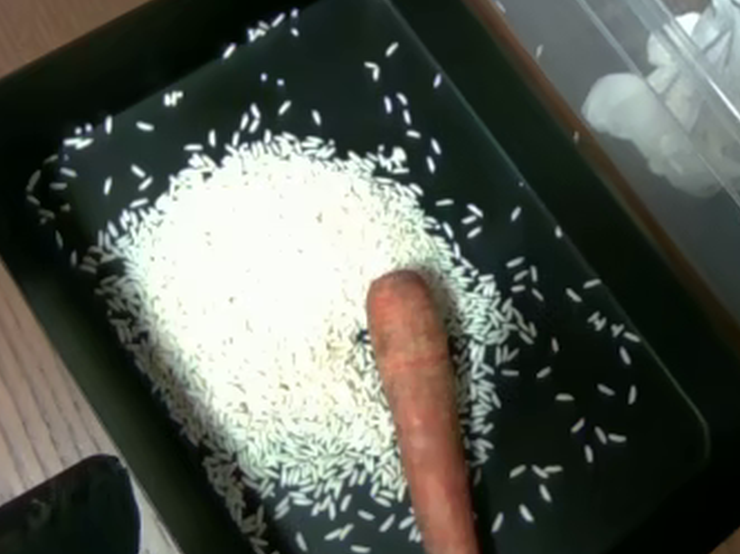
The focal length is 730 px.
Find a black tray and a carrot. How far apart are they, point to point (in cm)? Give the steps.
Black tray: pixel (649, 503), depth ≈ 27.7 cm
Carrot: pixel (410, 338), depth ≈ 25.6 cm
Offset across the image ≈ 11.2 cm
Depth offset = 27.7 − 25.6 = 2.1 cm
Distance = √(offset across the image² + depth offset²) = √(11.2² + 2.1²) = 11.4 cm
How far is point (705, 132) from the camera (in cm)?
23.8
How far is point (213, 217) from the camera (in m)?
0.285
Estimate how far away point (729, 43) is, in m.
0.256
